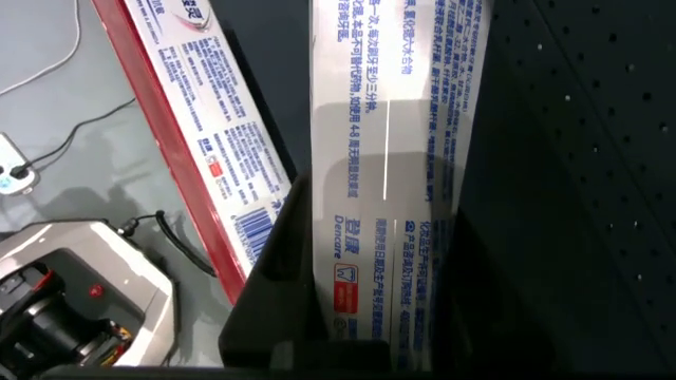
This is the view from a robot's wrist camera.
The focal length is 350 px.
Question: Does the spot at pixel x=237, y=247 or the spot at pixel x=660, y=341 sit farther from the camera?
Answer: spot at pixel x=660, y=341

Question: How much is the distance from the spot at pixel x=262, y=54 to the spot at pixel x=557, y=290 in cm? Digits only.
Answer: 32.4

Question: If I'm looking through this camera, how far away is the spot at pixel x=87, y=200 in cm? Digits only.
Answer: 104.9

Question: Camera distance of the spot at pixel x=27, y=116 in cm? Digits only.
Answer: 103.7

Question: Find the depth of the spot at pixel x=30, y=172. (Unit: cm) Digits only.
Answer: 99.2

